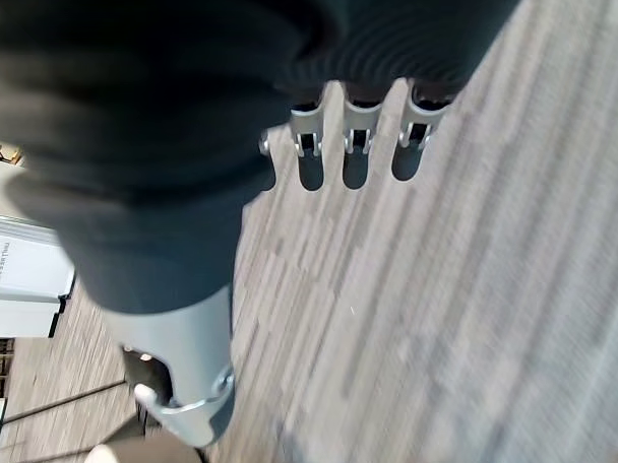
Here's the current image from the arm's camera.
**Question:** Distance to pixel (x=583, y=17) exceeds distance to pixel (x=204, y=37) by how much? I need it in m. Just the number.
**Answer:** 0.530

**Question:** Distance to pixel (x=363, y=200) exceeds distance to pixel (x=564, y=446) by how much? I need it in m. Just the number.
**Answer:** 0.339

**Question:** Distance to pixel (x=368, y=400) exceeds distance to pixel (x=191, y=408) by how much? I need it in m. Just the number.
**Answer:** 0.602

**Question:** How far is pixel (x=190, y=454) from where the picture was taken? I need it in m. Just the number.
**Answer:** 0.983

